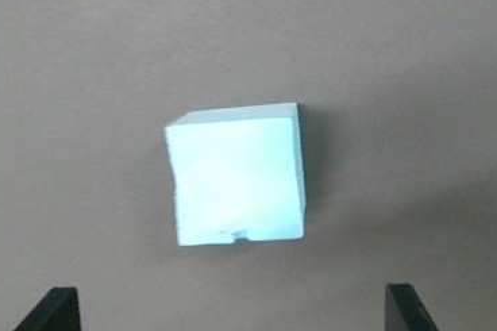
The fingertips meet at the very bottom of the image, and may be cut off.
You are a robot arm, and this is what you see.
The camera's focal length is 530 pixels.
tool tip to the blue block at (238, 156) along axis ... 8 cm
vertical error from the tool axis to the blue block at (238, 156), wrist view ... up 4 cm
